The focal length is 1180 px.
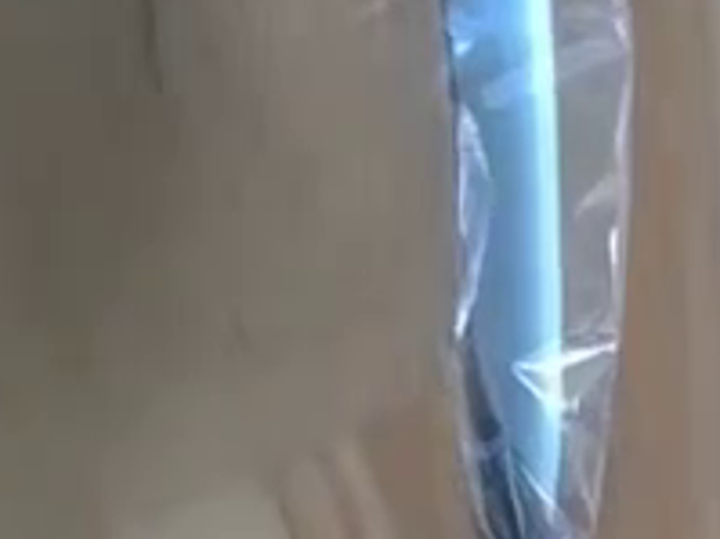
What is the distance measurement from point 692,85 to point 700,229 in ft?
0.054

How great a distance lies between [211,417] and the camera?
0.370ft

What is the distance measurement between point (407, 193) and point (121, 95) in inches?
1.12

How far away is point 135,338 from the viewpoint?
0.351ft

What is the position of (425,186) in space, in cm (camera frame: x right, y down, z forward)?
(0.6, -0.8, 11.3)

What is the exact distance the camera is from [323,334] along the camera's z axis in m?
0.114

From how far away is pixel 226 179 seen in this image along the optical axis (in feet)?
0.344

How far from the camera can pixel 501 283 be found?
102 millimetres

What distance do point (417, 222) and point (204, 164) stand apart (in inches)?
0.87

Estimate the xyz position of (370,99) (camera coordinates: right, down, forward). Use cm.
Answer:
(0.1, -1.5, 10.7)

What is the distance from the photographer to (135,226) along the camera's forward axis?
103 mm

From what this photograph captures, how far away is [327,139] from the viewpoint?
107 millimetres

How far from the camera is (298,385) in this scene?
0.115 meters

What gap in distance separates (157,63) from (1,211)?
18 millimetres

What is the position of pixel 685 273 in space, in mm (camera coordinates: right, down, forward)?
(36, 1, 130)

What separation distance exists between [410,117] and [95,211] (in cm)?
3.0

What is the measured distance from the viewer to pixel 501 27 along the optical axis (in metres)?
0.101

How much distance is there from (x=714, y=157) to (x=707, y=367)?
0.026 m
